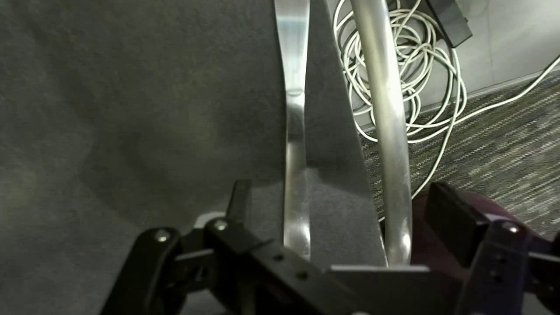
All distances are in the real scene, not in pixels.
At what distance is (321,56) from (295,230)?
0.112 m

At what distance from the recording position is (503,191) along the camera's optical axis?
1.283 m

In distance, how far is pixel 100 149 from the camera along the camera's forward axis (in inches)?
7.43

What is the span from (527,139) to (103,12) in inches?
57.05

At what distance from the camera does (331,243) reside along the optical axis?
22.0 cm

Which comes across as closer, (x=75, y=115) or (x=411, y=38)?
(x=75, y=115)

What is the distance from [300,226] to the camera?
214 mm

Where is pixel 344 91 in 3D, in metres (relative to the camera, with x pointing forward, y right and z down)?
(0.184, 0.036, -0.038)

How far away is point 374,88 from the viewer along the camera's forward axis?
10.76 inches

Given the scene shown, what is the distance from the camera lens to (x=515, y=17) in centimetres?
103.6

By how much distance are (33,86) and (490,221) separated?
0.229 metres

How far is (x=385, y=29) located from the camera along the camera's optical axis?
0.254 meters

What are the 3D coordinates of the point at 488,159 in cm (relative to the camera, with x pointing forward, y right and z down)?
(122.9, 79.5, 0.5)

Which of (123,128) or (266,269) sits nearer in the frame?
(266,269)

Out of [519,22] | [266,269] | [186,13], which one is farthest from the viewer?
[519,22]

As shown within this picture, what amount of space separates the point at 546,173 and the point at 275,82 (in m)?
1.497

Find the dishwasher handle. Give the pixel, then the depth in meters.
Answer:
[390,131], 0.283 meters

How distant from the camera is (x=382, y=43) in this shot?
0.842 ft
